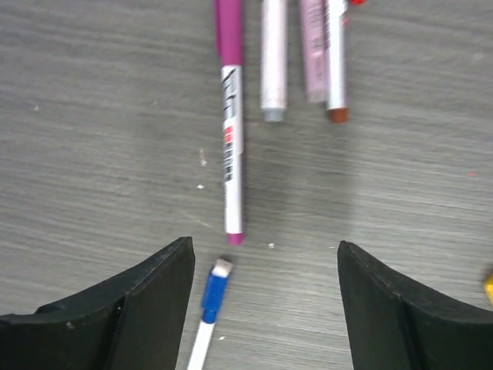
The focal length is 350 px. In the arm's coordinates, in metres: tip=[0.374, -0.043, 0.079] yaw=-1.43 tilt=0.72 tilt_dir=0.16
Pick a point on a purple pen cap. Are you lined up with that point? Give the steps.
Purple pen cap: pixel (233, 238)
Where the gripper would land if lowered vertically: (267, 219)
Offset right in the picture ≈ -0.020 m
Offset up in the picture ≈ -0.010 m
Picture right, in the arm's axes = (cos(yaw), sin(yaw)) = (cos(-1.43), sin(-1.43)) = (0.140, -0.990)
Picture up, in the arm's axes = (-sin(yaw), cos(yaw)) = (0.990, 0.140)
Move = offset right × picture right + offset up × picture up = -0.020 × (0.140, -0.990) + (-0.010) × (0.990, 0.140) = (-0.013, 0.018) m
Target = tip + move = (0.374, -0.043) + (-0.013, 0.018) = (0.361, -0.025) m
Length of the move = √((-0.013)² + 0.018²) = 0.022 m
Lined up (within 0.02 m)? 0.022 ≥ 0.02, so no
